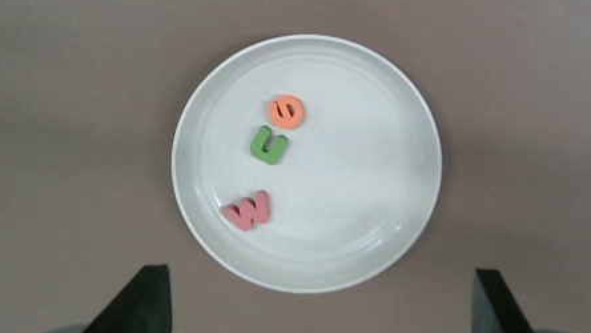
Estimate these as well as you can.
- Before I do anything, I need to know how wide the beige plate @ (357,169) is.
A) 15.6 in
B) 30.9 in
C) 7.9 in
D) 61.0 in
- C
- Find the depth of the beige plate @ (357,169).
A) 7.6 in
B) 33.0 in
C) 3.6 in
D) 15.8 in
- D
